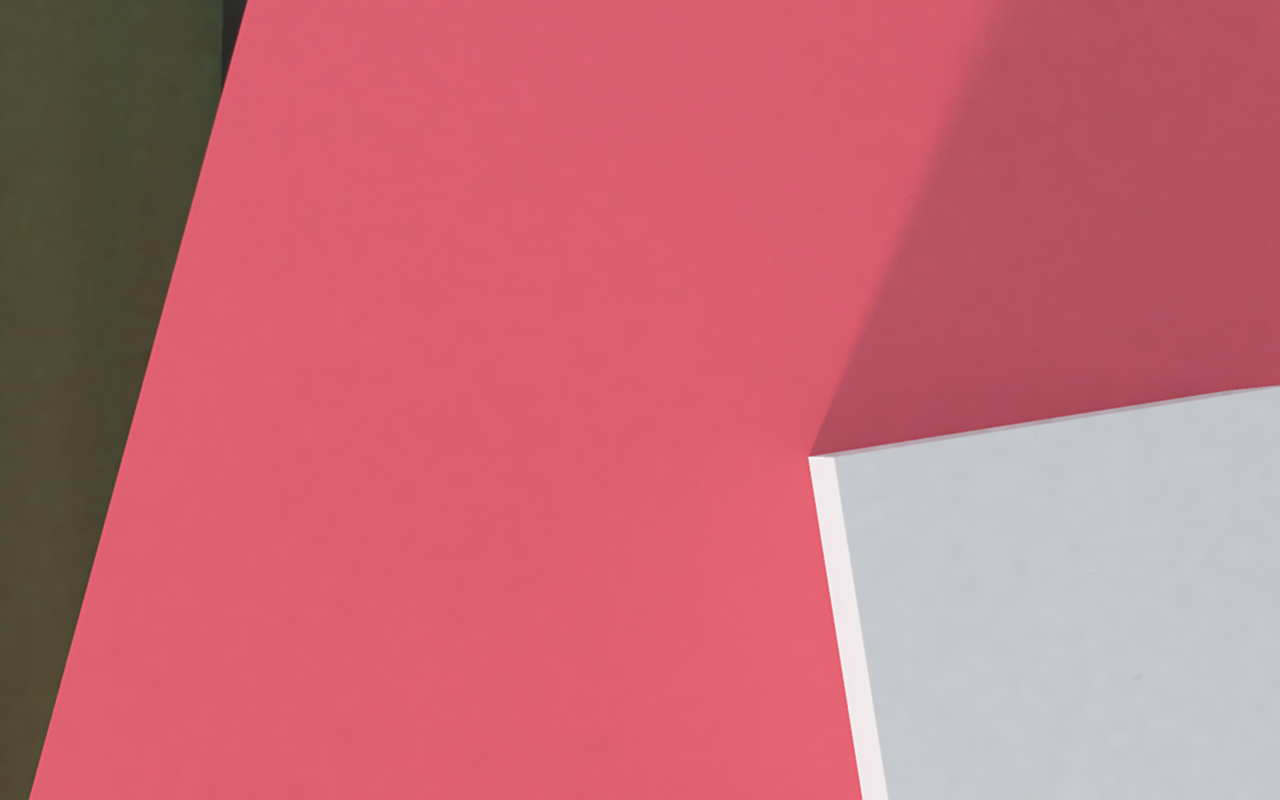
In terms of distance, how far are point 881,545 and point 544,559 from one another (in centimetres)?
5.8

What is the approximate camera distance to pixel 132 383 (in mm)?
736

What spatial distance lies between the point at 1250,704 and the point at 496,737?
0.291 ft

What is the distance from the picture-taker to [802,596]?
36.0 centimetres

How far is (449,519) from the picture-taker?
0.360 metres

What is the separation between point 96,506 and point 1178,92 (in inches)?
14.87

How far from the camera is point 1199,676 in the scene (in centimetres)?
31.3

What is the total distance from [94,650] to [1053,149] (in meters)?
0.120

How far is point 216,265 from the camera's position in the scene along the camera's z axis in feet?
1.182

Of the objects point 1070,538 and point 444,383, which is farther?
point 444,383

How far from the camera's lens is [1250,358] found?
36.0 cm

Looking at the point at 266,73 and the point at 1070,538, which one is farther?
the point at 266,73

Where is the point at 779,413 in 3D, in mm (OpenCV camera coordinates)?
(16, 2, 360)

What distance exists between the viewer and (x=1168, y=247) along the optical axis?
0.360 metres

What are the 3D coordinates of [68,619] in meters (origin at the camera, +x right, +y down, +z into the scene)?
(-0.116, 0.045, 0.659)

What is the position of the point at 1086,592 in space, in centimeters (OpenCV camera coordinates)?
(4.3, 1.9, 31.3)

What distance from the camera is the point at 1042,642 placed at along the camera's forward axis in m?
0.313

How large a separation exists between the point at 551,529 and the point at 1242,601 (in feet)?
0.272

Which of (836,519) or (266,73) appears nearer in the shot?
(836,519)

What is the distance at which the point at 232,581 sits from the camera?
0.360m

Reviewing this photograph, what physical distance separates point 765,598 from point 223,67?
54.7 centimetres
